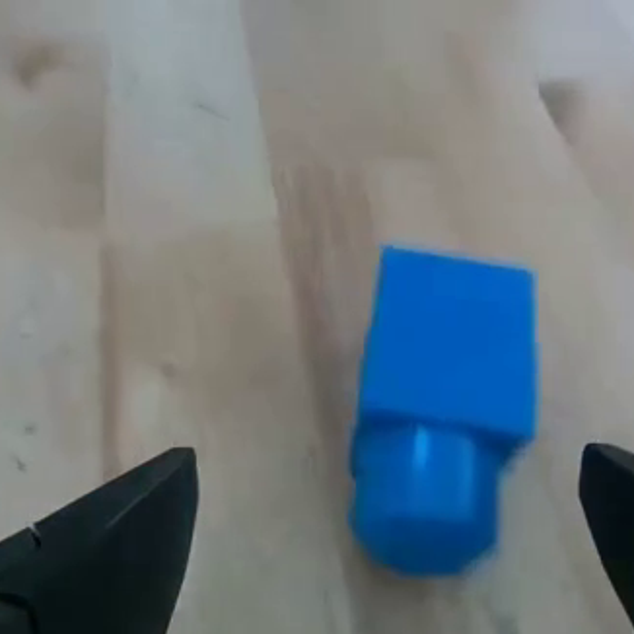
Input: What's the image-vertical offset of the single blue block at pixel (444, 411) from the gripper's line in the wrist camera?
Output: Up by 0.008 m.
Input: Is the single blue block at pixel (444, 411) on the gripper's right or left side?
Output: Right.
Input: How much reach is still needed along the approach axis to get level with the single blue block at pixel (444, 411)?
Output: About 0.006 m.
